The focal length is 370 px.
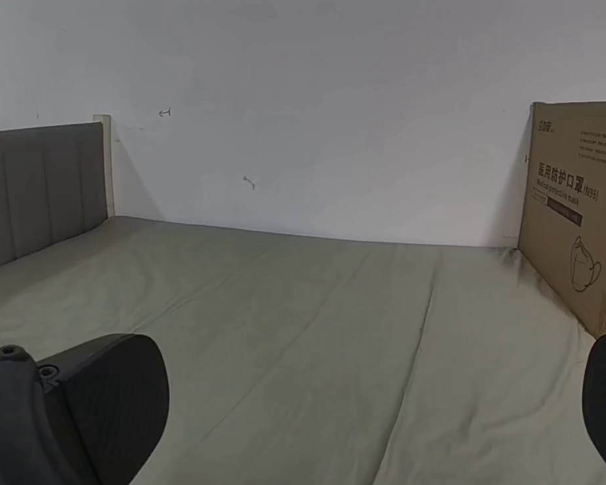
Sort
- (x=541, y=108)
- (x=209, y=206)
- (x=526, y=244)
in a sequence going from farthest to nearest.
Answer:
1. (x=209, y=206)
2. (x=526, y=244)
3. (x=541, y=108)

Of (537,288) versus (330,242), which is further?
(330,242)

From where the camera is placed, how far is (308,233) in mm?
1275

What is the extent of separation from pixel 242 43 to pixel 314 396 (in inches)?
41.64

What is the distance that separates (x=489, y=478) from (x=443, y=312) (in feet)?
1.431

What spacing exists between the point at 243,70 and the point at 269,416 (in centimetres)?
102.2

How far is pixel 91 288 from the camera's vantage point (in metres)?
0.829

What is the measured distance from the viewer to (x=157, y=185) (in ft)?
4.375

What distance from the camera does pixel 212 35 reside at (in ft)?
3.651

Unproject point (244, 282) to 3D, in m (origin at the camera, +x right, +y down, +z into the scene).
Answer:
(-0.145, 0.099, 0.923)

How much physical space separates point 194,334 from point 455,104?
96.6cm

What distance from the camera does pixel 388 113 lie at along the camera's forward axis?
108.8 cm

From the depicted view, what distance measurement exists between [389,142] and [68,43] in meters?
1.363

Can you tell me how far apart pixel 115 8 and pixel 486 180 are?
151.0 cm

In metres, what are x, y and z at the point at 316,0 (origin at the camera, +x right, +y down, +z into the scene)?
(0.019, -0.750, 1.009)

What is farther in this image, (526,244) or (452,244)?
(452,244)

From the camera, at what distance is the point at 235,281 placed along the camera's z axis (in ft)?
3.031

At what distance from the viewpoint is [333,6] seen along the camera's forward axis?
1004 mm

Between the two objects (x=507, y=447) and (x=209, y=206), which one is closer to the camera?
(x=507, y=447)

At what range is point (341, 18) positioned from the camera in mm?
1013

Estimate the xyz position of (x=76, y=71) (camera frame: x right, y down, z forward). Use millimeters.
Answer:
(-958, -624, 1262)

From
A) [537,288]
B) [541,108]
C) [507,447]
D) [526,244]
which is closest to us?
[507,447]

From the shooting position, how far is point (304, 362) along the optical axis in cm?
63.5
